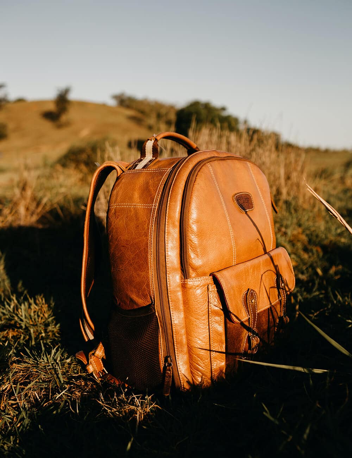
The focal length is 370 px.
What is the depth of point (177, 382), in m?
0.606
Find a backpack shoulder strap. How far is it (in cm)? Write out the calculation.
Position in the image: (93, 242)
Endpoints: (85, 339), (104, 162)
Size in pixels = sqrt((104 - 85)**2 + (339 - 162)**2) = 178 px
Real size ~ 34.3 cm
Depth = focal length * real size / size in pixels = 370 * 34.3 / 178 = 71.3 cm
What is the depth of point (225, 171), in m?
0.670
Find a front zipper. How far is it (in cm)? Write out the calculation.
Position in the image: (184, 262)
Endpoints: (164, 394), (186, 157)
Size in pixels = sqrt((186 - 164)**2 + (394 - 157)**2) = 238 px
Real size ~ 37.9 cm
Depth = focal length * real size / size in pixels = 370 * 37.9 / 238 = 58.9 cm
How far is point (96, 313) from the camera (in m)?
0.910
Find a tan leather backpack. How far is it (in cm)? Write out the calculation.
Position in the image: (185, 267)
Endpoints: (167, 394), (198, 148)
Size in pixels = sqrt((198 - 167)**2 + (394 - 148)**2) = 248 px
Real size ~ 41.3 cm
Depth = focal length * real size / size in pixels = 370 * 41.3 / 248 = 61.6 cm
